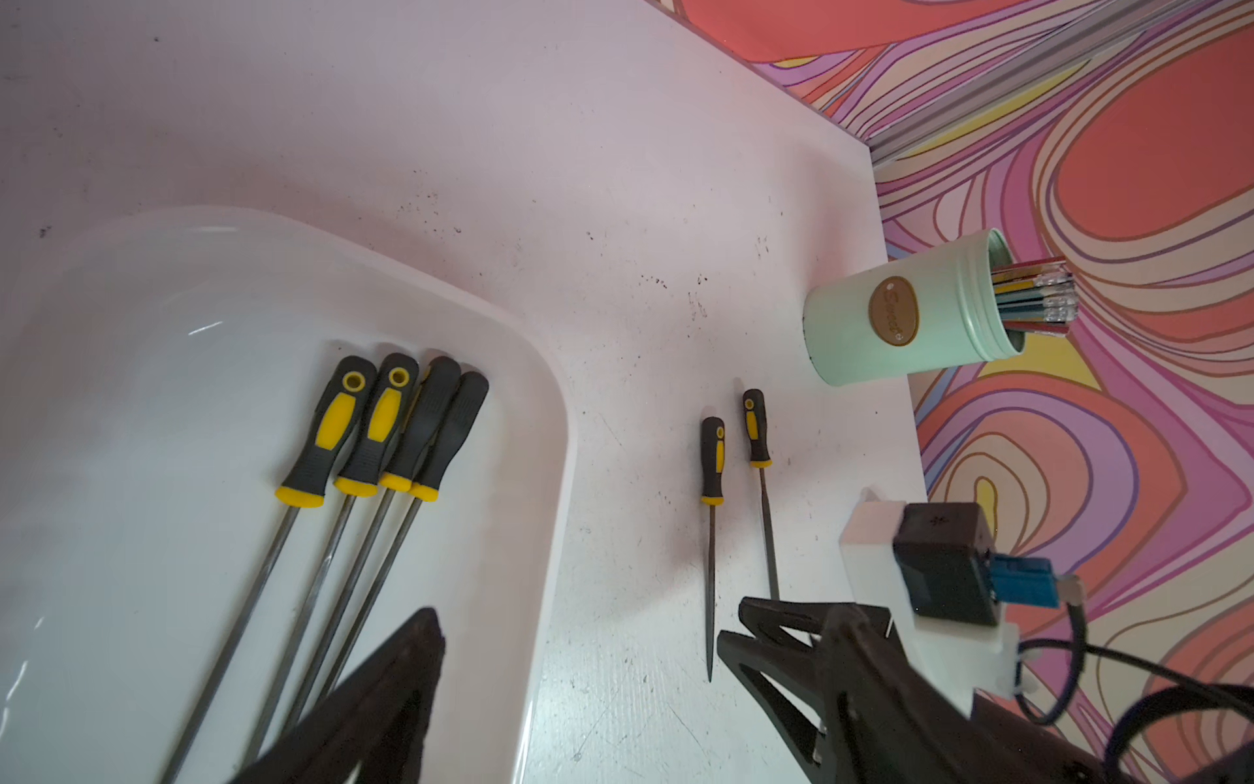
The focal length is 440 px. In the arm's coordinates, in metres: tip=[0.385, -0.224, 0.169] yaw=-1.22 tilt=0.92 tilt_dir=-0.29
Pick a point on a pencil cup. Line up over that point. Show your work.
Pencil cup: pixel (908, 317)
Spot straight below the gripper: (433, 556)
Gap right in the picture ≈ 0.349 m
Gap up in the picture ≈ 0.167 m
Picture right, in the arm's axes = (cos(yaw), sin(yaw)) = (cos(-1.22), sin(-1.22)) = (0.344, -0.939)
Picture up, in the arm's axes = (-sin(yaw), cos(yaw)) = (0.939, 0.344)
Move = gap right × picture right + gap up × picture up = 0.349 × (0.344, -0.939) + 0.167 × (0.939, 0.344) = (0.277, -0.270) m
New position = tip + move = (0.385, -0.224) + (0.277, -0.270) = (0.662, -0.494) m
Distance to move = √(0.277² + (-0.270)²) = 0.387 m
Lined up to begin with (within 0.02 m)? 0.387 ≥ 0.02, so no
